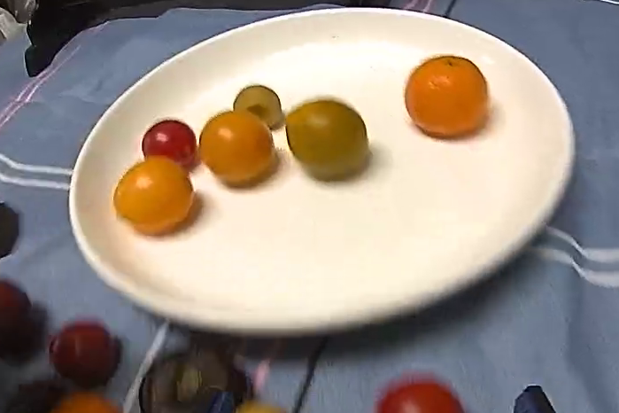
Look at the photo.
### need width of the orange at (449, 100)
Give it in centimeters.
Somewhere near 4.4 cm.

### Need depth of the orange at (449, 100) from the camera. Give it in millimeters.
The camera is 270 mm from the orange at (449, 100).

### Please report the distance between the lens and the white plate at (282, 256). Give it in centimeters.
I'd say 24.4 cm.

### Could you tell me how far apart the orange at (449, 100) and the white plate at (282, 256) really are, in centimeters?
Straight line: 11.6 cm.

